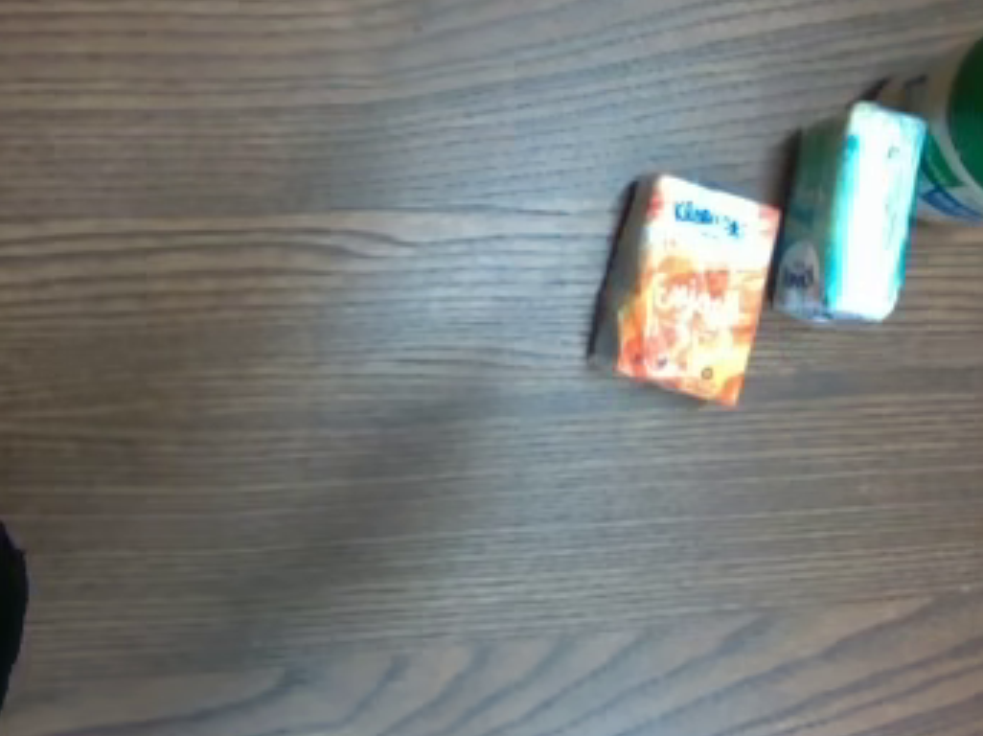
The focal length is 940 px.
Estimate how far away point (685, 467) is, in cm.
36.0
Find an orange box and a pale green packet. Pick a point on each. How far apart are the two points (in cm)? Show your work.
Orange box: pixel (697, 242), depth: about 33.7 cm
Pale green packet: pixel (843, 242), depth: about 32.4 cm
Difference across the image: about 4.8 cm
Depth difference = 33.7 - 32.4 = 1.3 cm
Total distance = sqrt(difference across the image^2 + depth difference^2) = sqrt(4.8^2 + 1.3^2) = 5.0 cm
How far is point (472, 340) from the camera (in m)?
0.351
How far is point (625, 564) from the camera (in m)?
0.354
